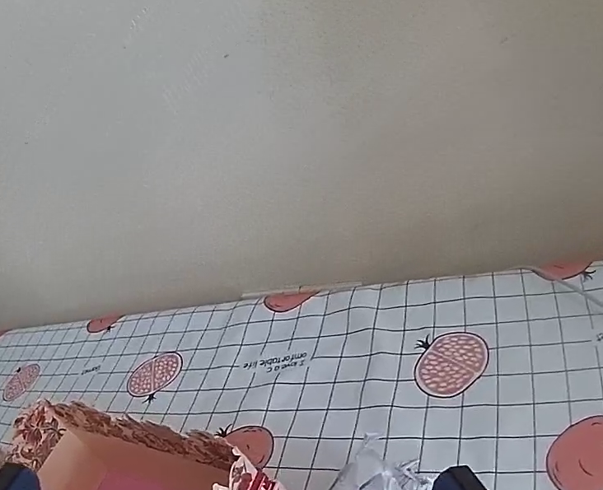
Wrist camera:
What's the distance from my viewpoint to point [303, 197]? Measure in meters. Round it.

0.55 meters

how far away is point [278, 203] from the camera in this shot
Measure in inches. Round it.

22 inches

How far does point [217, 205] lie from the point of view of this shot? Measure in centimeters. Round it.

59 centimeters

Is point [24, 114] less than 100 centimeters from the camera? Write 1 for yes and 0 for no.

1

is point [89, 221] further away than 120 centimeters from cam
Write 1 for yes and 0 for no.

0

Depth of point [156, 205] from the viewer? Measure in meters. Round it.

0.61 meters

